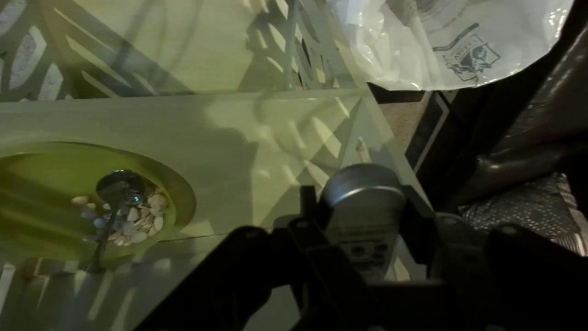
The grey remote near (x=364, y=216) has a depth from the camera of 16 centimetres.
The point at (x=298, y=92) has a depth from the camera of 31 centimetres.
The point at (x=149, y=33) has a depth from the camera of 54 centimetres.
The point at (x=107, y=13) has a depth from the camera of 51 centimetres.
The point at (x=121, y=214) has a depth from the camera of 36 centimetres.
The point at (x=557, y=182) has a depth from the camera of 137 centimetres.
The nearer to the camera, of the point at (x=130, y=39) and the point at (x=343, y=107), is the point at (x=343, y=107).
